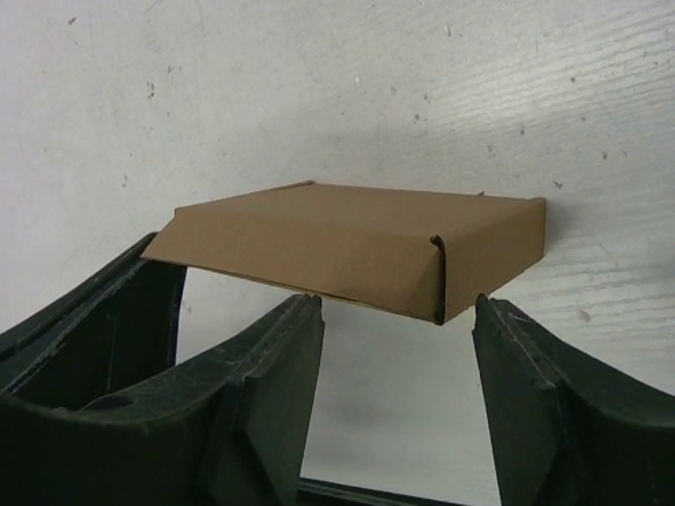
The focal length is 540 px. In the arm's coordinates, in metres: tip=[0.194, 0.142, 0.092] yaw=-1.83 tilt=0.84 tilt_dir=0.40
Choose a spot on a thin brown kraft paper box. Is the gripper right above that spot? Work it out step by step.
Thin brown kraft paper box: pixel (413, 253)
Going straight down, the gripper lands at: (399, 270)
Error right in the image ≈ 0.001 m
Error up in the image ≈ 0.003 m
Image right, in the arm's axes = (cos(yaw), sin(yaw)) = (cos(-1.83), sin(-1.83)) = (-0.256, -0.967)
Image up, in the arm's axes = (-sin(yaw), cos(yaw)) = (0.967, -0.256)
Move = error right × image right + error up × image up = 0.001 × (-0.256, -0.967) + 0.003 × (0.967, -0.256) = (0.003, -0.002) m
Goal = tip + move = (0.194, 0.142) + (0.003, -0.002) = (0.197, 0.140) m
Length of the move = √(0.003² + (-0.002)²) = 0.004 m
Lined up (within 0.02 m)? 0.004 < 0.02, so yes
